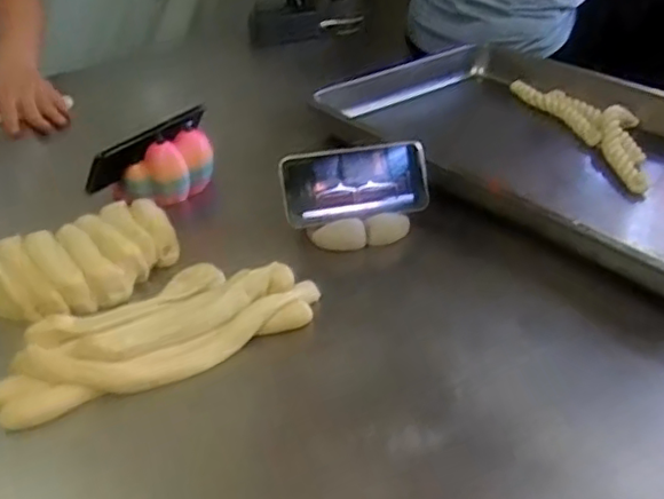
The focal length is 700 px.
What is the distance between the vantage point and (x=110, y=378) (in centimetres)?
54.6

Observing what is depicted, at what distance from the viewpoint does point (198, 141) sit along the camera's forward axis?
2.614 ft

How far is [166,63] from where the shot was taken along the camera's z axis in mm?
1859

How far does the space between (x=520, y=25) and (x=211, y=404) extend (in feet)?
3.767

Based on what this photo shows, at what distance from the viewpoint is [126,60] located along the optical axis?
1.786m

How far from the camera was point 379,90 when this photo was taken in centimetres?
103.2

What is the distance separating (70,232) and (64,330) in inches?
5.68

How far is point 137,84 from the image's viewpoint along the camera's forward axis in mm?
1834

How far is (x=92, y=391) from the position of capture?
0.544m

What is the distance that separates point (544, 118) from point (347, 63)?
1002mm

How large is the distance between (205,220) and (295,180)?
164 millimetres

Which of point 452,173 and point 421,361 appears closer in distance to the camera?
point 421,361

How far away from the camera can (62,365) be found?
0.543 meters

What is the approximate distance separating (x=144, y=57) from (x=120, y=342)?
1.421 m

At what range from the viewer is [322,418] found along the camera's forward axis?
1.699ft

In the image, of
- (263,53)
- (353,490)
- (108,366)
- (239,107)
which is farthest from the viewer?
(239,107)

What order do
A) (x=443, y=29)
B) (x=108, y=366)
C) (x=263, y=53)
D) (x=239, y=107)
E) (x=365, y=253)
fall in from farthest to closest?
(x=239, y=107), (x=443, y=29), (x=263, y=53), (x=365, y=253), (x=108, y=366)

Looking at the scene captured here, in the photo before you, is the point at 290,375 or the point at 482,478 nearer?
the point at 482,478

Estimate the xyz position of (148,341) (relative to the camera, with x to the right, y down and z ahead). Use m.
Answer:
(-0.149, 0.075, 0.565)

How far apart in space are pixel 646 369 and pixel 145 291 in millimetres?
470

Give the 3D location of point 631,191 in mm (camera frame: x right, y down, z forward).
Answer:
(358, -69, 831)

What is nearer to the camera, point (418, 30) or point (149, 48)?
point (418, 30)

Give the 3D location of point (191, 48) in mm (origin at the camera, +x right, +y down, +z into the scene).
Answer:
(-378, -542, 1876)
